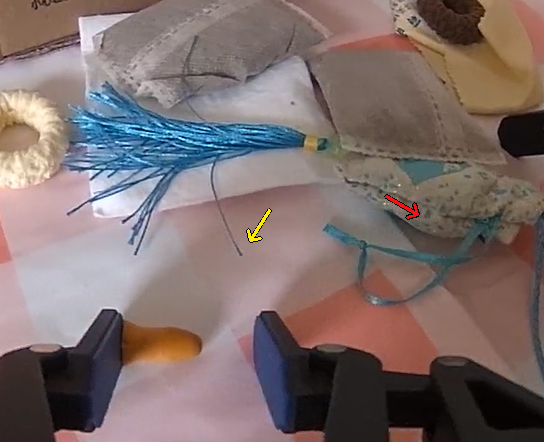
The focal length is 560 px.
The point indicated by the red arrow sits 0.187 m from the camera.
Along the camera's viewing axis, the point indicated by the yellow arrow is 0.191 m out.
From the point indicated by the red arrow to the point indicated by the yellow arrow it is 0.058 m.
